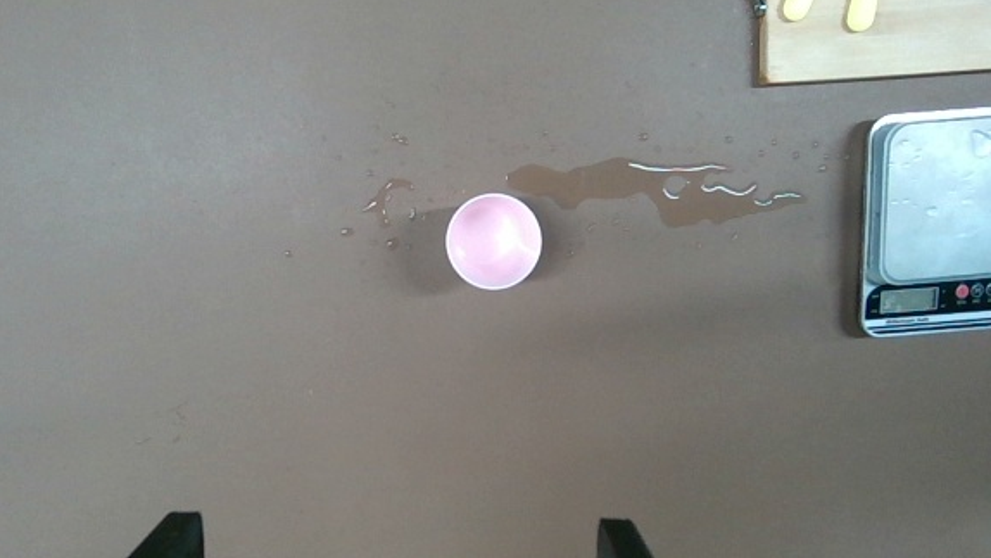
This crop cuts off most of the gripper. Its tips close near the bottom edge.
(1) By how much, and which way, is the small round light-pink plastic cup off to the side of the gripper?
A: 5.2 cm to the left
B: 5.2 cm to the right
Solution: B
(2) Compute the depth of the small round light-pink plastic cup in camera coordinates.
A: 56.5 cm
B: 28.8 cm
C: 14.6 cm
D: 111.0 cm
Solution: A
